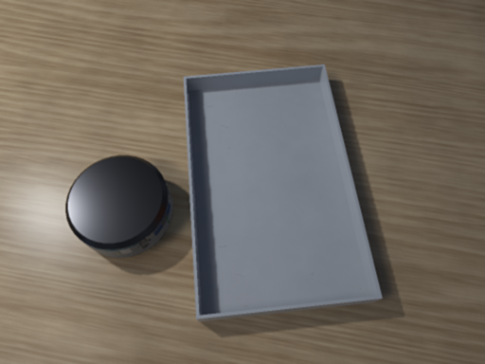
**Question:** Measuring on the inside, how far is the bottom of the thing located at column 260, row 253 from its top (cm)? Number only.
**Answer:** 2.0

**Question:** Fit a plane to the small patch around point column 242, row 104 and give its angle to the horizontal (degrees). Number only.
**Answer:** 0

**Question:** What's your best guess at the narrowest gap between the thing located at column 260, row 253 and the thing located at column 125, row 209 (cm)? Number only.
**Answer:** 1.7

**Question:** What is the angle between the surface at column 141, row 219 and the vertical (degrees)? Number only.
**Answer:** 90

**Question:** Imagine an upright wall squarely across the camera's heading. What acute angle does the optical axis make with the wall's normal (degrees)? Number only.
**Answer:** 65

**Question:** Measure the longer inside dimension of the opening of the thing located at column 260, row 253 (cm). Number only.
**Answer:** 22.6

